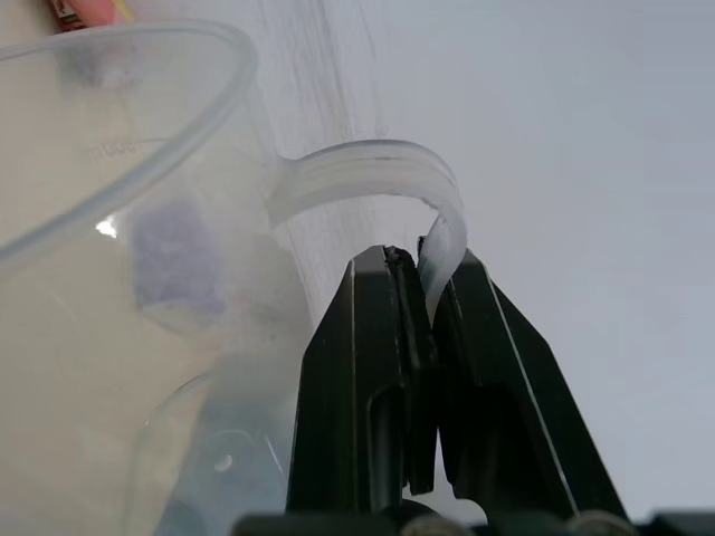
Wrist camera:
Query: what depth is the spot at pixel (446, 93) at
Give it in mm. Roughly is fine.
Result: 545 mm.
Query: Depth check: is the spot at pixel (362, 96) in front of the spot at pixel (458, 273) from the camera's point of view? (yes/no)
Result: No.
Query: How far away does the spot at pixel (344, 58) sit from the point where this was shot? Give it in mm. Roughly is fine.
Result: 587 mm.
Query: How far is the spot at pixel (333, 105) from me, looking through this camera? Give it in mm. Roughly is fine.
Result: 616 mm.
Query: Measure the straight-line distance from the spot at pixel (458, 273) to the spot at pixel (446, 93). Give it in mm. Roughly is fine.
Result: 529 mm.
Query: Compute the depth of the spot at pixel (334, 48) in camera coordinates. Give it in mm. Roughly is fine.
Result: 585 mm.
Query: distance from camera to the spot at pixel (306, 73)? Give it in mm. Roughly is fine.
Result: 600 mm.
